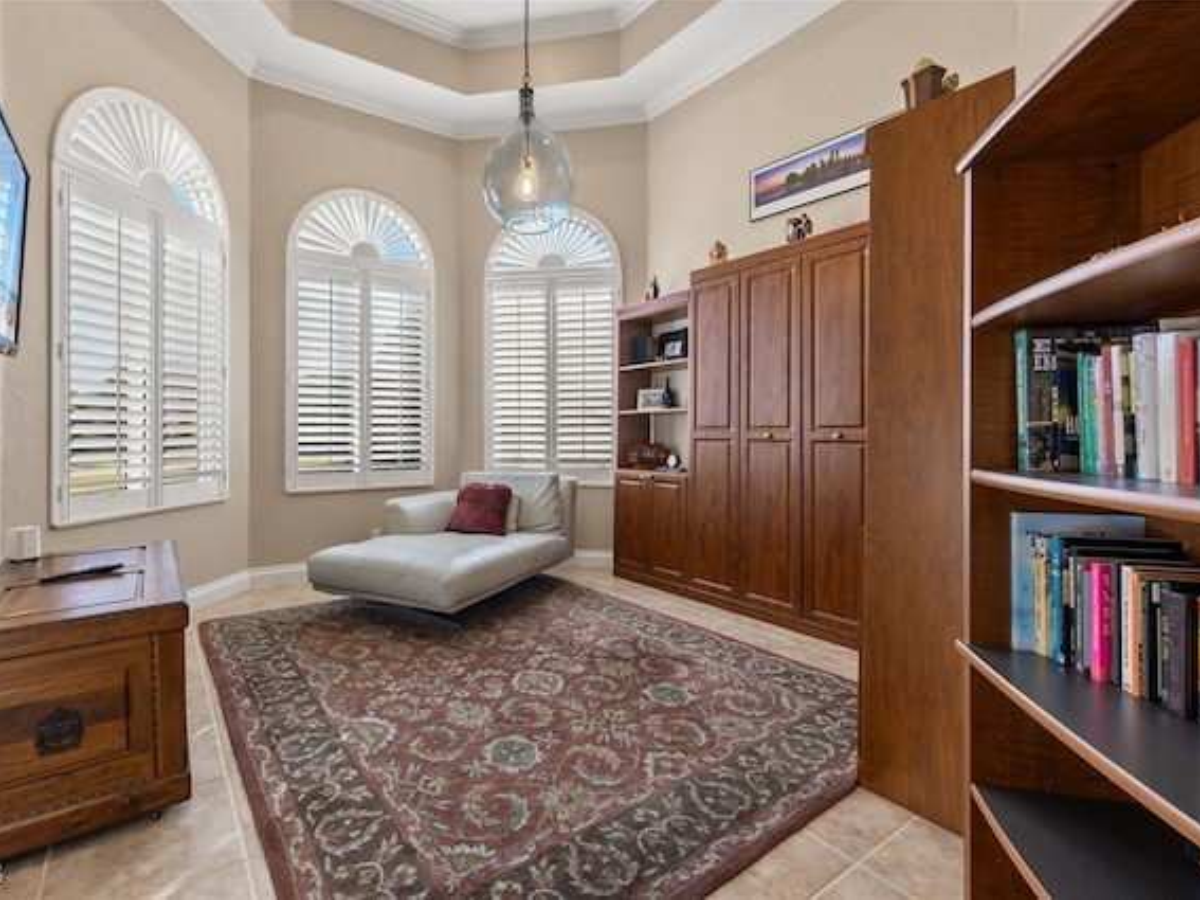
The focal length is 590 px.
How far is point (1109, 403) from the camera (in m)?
1.116
